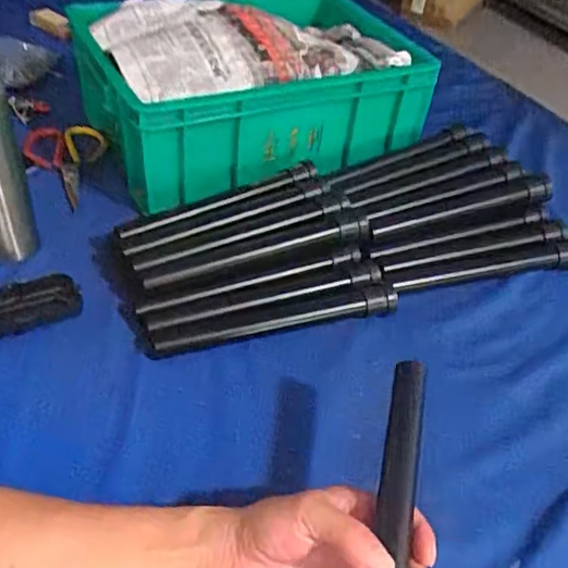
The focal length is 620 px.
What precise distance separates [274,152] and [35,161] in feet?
0.96

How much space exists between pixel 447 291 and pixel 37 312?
1.367 ft

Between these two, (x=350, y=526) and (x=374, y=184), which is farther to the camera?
(x=374, y=184)

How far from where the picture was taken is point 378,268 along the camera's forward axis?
25.81 inches

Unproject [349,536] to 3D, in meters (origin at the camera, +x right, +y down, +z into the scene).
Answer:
(0.039, 0.152, 0.367)

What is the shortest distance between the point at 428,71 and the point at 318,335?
37.8 cm

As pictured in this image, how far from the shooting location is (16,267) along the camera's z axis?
66.2 centimetres

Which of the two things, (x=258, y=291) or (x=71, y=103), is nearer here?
(x=258, y=291)

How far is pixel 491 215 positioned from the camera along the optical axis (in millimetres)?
740

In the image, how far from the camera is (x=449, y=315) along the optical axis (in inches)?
25.24

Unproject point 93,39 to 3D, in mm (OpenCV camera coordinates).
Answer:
(-209, -268, 691)

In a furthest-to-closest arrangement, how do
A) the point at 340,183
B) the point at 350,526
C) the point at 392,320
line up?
the point at 340,183
the point at 392,320
the point at 350,526

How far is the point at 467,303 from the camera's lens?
25.80 inches

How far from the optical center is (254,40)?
2.394 ft

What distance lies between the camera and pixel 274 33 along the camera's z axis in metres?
0.75

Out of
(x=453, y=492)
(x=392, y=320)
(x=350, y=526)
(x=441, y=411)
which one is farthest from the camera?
(x=392, y=320)

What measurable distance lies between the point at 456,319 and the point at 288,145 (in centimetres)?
28.7

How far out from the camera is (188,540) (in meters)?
0.39

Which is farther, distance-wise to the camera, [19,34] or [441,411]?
[19,34]

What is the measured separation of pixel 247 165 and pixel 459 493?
439mm

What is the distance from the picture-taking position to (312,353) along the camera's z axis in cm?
59.2

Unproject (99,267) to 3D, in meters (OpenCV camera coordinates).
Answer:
(-0.197, -0.018, 0.666)

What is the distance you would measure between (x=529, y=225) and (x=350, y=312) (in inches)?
10.87
